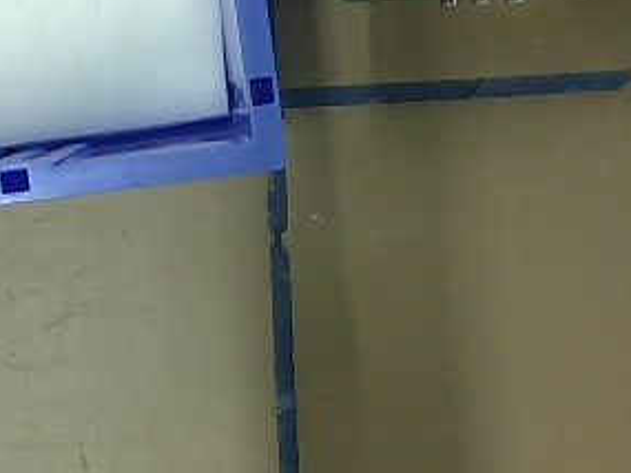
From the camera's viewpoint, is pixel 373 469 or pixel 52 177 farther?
pixel 373 469

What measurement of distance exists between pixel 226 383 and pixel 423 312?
106mm

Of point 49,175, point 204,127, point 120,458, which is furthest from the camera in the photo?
point 120,458

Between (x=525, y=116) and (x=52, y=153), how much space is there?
23.9cm

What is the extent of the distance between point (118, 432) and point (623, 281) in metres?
0.268

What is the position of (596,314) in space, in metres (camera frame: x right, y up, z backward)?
(0.141, -0.039, -0.543)

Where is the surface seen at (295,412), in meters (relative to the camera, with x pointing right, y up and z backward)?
(-0.011, -0.090, -0.534)

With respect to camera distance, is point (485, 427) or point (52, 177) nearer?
point (52, 177)

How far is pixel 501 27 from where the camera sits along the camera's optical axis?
518mm

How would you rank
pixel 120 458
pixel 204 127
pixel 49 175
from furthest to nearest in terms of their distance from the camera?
1. pixel 120 458
2. pixel 204 127
3. pixel 49 175

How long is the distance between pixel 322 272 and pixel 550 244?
0.380ft

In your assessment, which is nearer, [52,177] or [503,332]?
[52,177]

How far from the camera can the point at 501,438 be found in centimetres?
54.7

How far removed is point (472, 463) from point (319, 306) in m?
0.113

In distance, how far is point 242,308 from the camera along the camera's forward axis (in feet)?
1.718

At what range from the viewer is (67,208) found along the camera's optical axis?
50.7cm

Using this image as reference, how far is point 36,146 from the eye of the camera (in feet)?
1.527

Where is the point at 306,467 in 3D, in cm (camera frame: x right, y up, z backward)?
(-0.5, -11.8, -53.8)

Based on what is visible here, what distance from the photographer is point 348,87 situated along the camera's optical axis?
0.514 metres

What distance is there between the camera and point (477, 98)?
52.2 cm

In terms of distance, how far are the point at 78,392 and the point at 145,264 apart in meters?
0.074

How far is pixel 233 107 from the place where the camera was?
1.465 ft

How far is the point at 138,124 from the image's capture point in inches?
18.44
